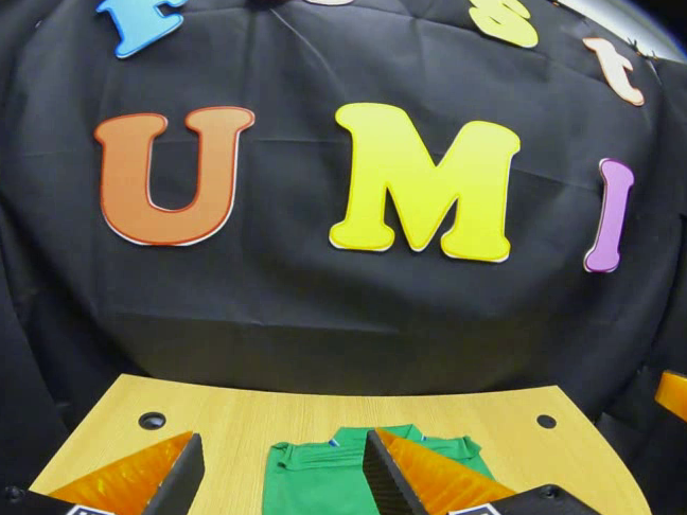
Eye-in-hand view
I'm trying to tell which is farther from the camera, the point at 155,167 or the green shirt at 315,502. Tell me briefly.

The point at 155,167.

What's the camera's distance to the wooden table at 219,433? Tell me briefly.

Estimated at 48.2 cm.

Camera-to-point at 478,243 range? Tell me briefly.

It's 60.8 cm away.

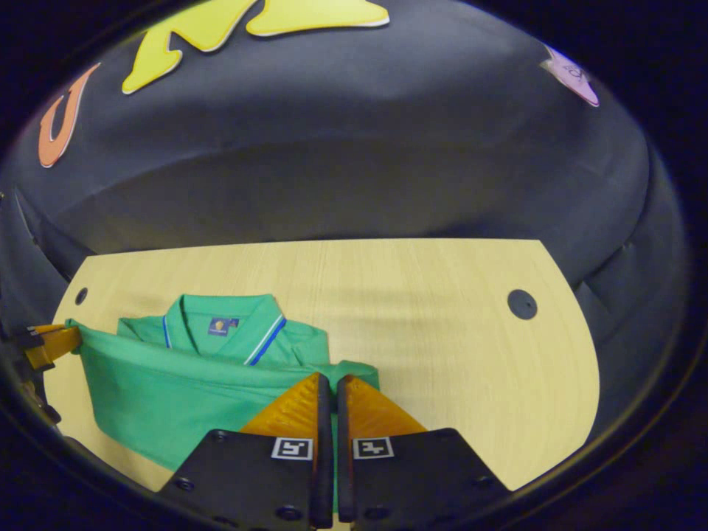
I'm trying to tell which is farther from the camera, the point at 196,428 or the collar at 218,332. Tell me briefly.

The collar at 218,332.

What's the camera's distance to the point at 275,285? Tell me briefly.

Estimated at 30.5 cm.

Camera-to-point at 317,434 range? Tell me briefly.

It's 7.1 cm away.

